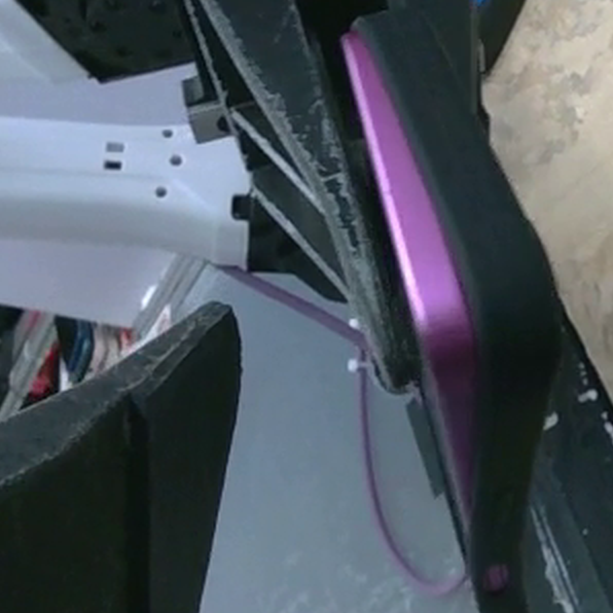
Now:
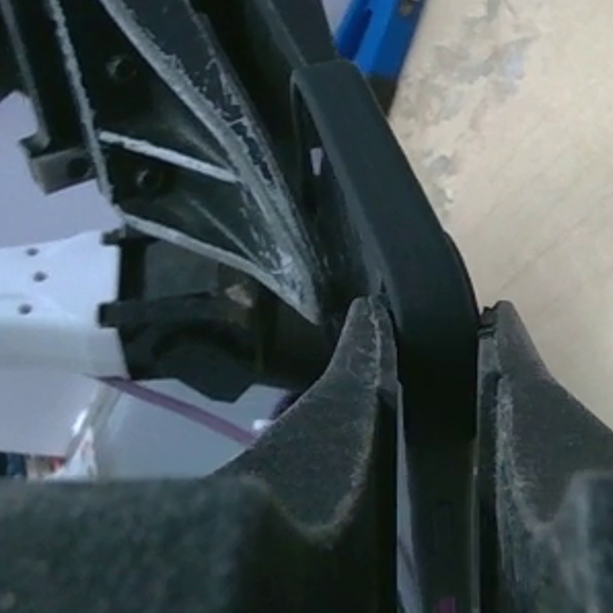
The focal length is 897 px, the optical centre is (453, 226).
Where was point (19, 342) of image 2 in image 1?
[150, 224]
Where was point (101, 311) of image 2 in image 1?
[235, 202]
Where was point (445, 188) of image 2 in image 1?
[575, 106]
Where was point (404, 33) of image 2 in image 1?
out of view
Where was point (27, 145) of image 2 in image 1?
moved
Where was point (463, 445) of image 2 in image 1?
moved
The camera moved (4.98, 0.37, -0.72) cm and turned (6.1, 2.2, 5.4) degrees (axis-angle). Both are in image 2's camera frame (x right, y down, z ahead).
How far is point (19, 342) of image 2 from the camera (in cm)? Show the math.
Match in image 1: (150, 224)
Lens distortion: small
With the camera's turn undone = (150, 224) rotated by (-6.1, -2.2, -5.4) degrees = (115, 351)
Shift in x = 115 - 19 = 96 px
Pixels from centre = 115 - 453 = -338 px
Depth = (focal length × move right - pixels from centre × move ahead) / shift = (897 × 4.98 - (-338) × (-0.72)) / 96 = (4467.06 - 243.36) / 96 = 4223.7 / 96 = 44.0 cm
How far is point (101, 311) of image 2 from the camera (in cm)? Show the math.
Match in image 1: (235, 202)
Lens distortion: small
With the camera's turn undone = (235, 202) rotated by (-6.1, -2.2, -5.4) degrees = (200, 320)
Shift in x = 200 - 101 = 99 px
Pixels from centre = 200 - 453 = -253 px
Depth = (focal length × move right - pixels from centre × move ahead) / shift = (897 × 4.98 - (-253) × (-0.72)) / 99 = (4467.06 - 182.16) / 99 = 4284.9 / 99 = 43.3 cm
